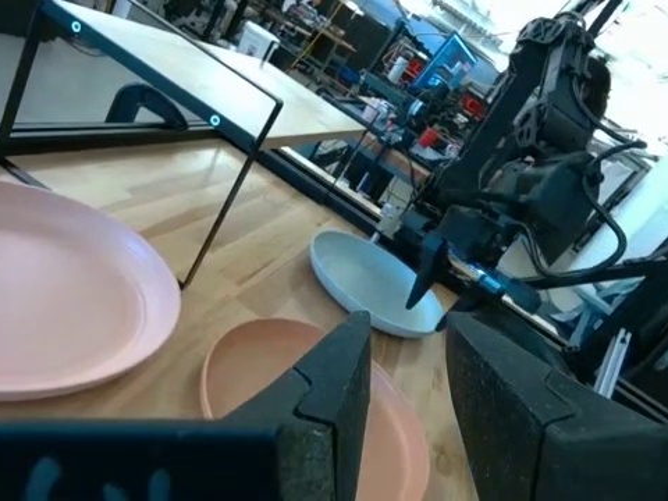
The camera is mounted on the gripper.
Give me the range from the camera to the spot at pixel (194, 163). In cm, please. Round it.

About 64 centimeters

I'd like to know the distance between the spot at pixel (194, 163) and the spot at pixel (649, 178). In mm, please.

About 4306 millimeters

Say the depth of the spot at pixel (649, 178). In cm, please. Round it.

About 372 centimeters

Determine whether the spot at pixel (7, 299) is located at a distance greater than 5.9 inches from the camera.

Yes

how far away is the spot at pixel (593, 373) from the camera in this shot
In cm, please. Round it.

About 73 centimeters

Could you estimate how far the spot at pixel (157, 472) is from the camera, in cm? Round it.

About 4 centimeters

